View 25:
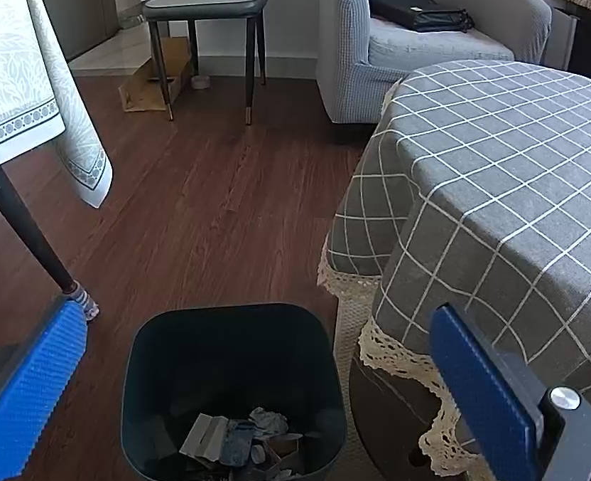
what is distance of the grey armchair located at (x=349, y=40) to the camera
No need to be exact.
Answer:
1084 millimetres, roughly.
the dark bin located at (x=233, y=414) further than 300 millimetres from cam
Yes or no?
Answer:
yes
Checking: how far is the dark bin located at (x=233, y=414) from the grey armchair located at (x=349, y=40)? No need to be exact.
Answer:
It's about 948 millimetres.
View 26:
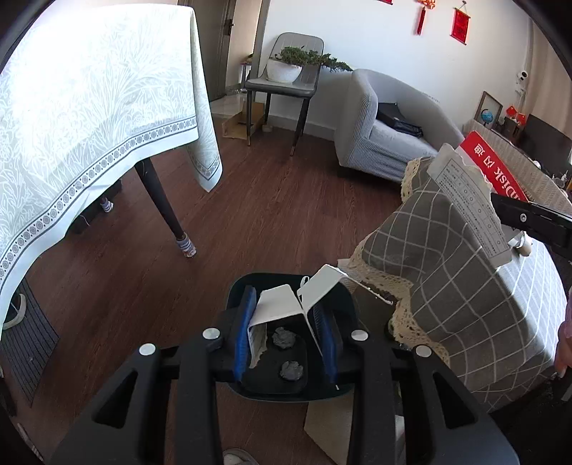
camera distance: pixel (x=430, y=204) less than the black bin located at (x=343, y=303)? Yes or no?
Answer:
yes
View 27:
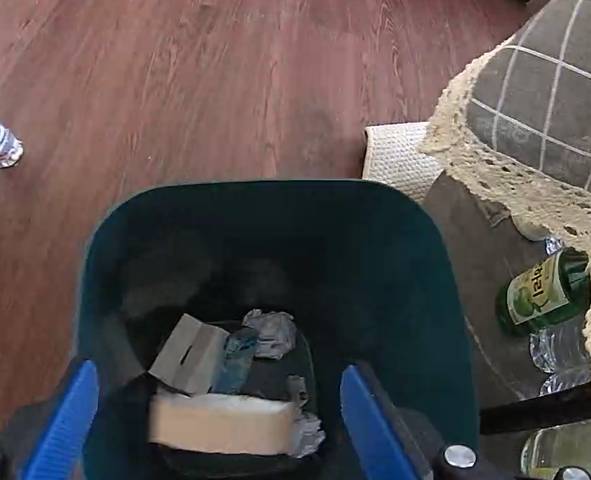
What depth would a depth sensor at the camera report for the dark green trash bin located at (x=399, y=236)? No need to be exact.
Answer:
Maybe 301 millimetres.
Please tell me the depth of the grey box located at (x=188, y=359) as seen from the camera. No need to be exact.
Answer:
That's 429 millimetres.
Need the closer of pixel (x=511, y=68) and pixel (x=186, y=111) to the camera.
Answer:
Pixel (x=511, y=68) is closer.
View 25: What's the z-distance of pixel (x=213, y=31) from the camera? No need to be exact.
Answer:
Depth: 1720 millimetres.
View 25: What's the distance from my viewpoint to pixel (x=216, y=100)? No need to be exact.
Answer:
I'd say 1644 millimetres.
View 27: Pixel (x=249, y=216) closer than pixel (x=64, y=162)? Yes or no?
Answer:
yes
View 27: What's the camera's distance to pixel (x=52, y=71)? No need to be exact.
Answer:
I'd say 600 millimetres.
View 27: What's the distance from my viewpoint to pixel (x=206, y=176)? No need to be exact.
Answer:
That's 578 millimetres.
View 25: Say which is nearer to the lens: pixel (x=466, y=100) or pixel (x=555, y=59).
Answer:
It's pixel (x=466, y=100).
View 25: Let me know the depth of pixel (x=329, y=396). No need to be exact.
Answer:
Roughly 483 millimetres.
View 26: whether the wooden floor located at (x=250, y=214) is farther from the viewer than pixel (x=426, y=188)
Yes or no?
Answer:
yes
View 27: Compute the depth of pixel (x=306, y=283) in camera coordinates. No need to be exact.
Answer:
It's about 437 millimetres away.
